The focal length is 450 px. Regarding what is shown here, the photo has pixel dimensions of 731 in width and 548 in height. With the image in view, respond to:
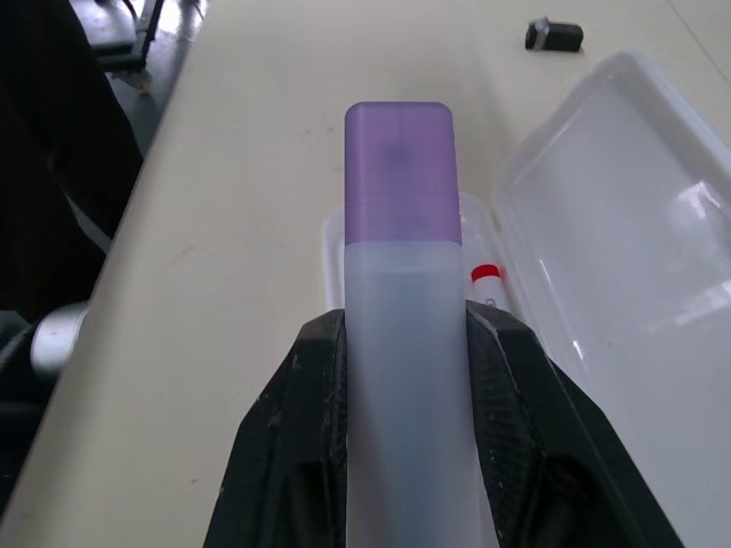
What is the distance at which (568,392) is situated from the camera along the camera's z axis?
0.211 feet

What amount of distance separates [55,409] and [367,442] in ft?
0.600

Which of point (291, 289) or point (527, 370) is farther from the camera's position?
point (291, 289)

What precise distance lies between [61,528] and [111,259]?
0.129 metres

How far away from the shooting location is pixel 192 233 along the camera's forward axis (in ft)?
0.814

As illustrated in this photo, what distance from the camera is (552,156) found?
195 millimetres

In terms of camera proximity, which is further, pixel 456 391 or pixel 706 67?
pixel 706 67

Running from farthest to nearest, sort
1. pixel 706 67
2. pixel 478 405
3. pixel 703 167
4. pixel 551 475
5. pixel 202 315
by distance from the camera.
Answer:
pixel 706 67 > pixel 202 315 > pixel 703 167 > pixel 478 405 > pixel 551 475

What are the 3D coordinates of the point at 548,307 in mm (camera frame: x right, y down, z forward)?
(83, 15, 199)

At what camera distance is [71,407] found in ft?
0.652

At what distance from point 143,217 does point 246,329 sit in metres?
0.102

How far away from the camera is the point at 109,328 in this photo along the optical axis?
0.718 ft

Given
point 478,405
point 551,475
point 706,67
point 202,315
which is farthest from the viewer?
point 706,67

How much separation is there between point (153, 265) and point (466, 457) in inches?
8.09

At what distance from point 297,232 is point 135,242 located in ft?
0.299

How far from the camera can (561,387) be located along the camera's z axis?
0.065 metres

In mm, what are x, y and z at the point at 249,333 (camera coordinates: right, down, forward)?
(-53, 28, 212)

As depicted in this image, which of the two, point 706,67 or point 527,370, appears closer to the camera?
point 527,370

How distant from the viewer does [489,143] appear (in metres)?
0.273

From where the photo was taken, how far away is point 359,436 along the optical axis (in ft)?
0.272

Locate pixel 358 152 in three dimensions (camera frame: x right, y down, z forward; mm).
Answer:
(-1, -26, 96)

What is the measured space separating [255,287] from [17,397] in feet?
0.710

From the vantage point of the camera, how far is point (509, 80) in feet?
1.010
